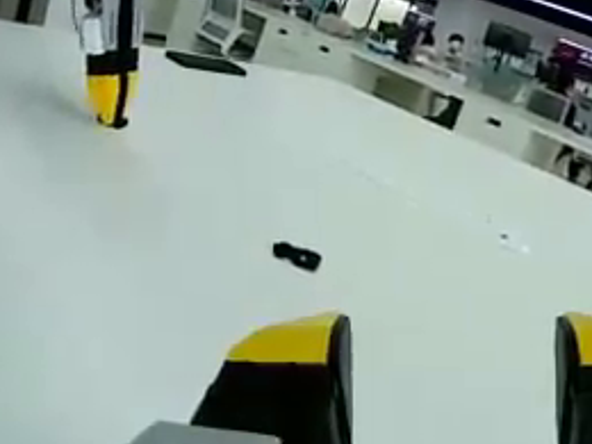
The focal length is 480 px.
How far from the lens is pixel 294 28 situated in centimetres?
295.8

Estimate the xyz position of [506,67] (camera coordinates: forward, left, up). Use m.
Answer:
(3.605, -1.759, 1.301)

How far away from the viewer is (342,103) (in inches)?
35.19

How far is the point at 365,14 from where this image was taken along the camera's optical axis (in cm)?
399.6

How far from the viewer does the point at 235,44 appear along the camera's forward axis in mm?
3448

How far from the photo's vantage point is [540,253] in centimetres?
44.7

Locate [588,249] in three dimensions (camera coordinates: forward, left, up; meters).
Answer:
(0.497, -0.342, -0.046)

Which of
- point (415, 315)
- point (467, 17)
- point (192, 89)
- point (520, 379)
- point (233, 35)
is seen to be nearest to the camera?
point (520, 379)

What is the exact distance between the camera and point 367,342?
0.257 metres

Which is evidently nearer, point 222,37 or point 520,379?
point 520,379

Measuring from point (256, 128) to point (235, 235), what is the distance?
277 mm

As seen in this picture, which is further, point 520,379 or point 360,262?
point 360,262

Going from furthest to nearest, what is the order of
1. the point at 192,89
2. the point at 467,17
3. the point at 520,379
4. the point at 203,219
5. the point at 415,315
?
the point at 467,17 > the point at 192,89 > the point at 203,219 > the point at 415,315 > the point at 520,379

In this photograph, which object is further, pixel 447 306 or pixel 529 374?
pixel 447 306

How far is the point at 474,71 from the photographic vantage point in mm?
3771

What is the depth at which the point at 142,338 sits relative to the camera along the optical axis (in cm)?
21.0

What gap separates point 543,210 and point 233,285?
51.4 centimetres

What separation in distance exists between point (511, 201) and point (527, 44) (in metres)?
3.651

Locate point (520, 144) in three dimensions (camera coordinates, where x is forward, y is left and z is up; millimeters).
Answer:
(2230, -1139, 381)

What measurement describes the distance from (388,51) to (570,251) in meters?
3.108

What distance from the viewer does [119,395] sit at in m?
0.176

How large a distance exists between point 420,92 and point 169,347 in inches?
130.17

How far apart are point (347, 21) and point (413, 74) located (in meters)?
1.477
